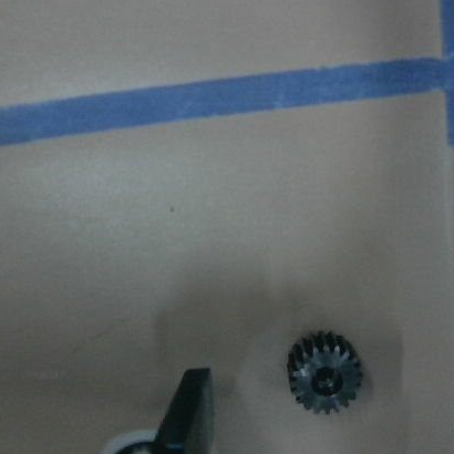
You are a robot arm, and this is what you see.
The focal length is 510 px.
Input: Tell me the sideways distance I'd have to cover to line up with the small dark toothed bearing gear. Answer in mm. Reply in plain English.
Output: 3 mm to the left, approximately.
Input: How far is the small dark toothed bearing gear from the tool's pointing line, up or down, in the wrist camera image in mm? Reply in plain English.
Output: Approximately 10 mm up.
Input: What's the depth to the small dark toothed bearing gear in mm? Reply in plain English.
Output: 155 mm, roughly.
